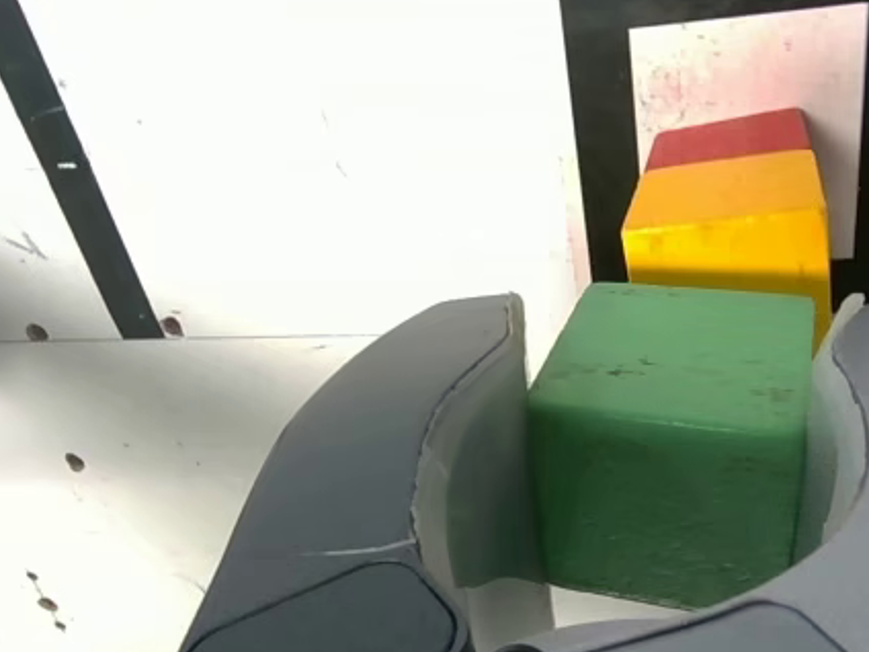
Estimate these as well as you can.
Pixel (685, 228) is 83 mm above the table.
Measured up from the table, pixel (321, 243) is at 0 mm.
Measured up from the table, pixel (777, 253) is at 86 mm.
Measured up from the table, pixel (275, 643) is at 193 mm.
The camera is 234 mm above the table.
